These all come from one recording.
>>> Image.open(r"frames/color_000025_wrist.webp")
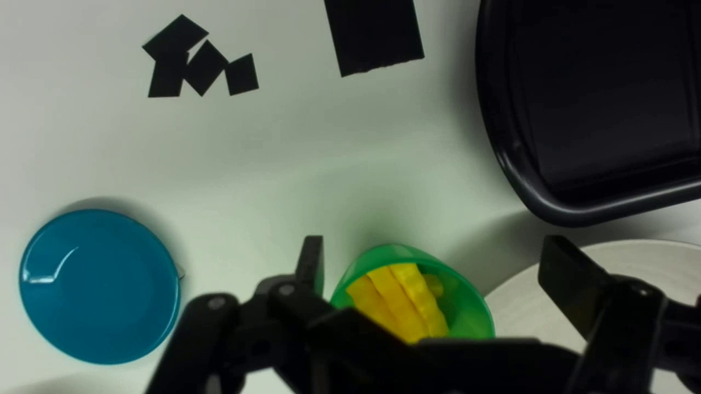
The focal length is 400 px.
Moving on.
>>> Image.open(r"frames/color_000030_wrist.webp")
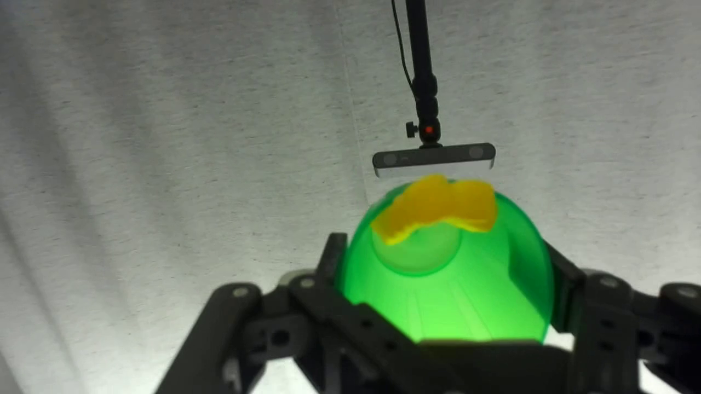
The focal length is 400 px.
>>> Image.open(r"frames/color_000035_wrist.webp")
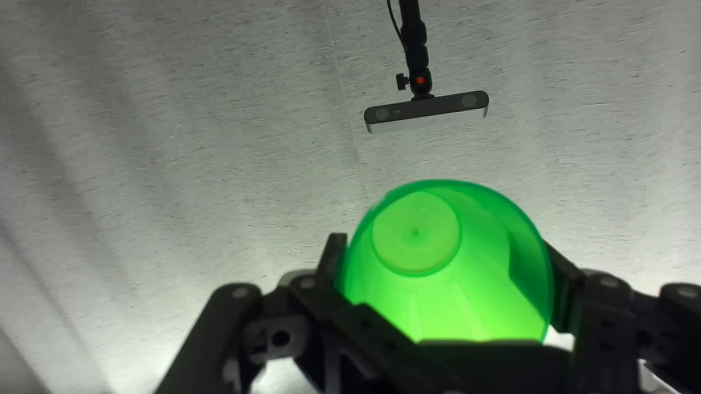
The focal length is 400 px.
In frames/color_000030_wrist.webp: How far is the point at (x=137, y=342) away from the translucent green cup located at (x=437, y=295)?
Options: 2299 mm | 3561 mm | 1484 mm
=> 1484 mm
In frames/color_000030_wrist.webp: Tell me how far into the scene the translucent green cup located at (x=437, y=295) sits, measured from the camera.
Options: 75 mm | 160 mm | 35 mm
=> 160 mm
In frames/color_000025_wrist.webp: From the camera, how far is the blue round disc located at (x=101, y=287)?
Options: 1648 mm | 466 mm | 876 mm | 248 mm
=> 248 mm
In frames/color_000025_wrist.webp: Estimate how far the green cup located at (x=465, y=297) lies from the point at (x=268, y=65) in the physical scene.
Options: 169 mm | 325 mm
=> 169 mm
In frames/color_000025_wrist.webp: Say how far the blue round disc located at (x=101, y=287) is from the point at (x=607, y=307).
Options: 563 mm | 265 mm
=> 265 mm
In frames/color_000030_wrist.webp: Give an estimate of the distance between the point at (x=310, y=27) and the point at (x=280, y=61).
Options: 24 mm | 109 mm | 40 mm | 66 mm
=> 109 mm
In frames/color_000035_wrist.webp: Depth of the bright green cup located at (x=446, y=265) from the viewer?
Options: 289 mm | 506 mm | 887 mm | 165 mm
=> 165 mm
